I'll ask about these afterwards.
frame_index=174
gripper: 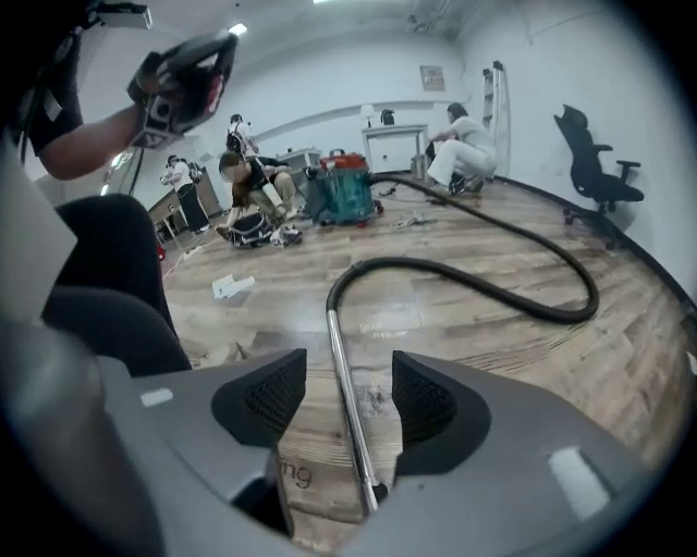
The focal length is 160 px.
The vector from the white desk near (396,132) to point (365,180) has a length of 1394 mm.
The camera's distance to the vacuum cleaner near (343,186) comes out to 885 mm.
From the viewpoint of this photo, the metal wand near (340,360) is 342 mm away.
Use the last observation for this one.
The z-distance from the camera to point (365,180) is 902 mm.
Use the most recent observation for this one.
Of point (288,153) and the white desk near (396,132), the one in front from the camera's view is the white desk near (396,132).
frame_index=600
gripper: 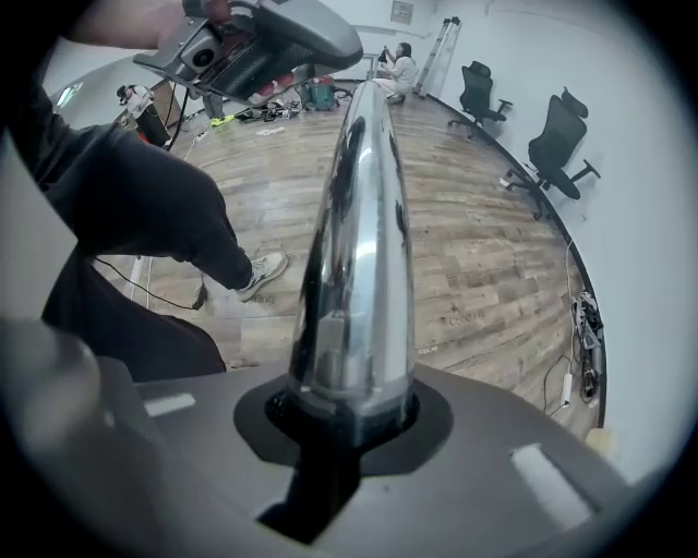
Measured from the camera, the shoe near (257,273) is 633 mm away.
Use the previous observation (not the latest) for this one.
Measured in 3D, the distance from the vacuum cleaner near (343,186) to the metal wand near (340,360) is 879 mm.
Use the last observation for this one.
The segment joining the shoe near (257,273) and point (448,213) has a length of 1070 mm.
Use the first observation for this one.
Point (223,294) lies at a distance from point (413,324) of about 790 mm.
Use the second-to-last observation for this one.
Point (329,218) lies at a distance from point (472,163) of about 1286 mm.
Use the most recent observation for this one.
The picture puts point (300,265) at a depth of 721 mm.
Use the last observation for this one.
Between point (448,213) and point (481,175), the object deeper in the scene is point (481,175).
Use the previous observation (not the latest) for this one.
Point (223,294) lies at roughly 659 mm from the camera.
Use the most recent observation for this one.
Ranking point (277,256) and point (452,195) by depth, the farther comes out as point (452,195).
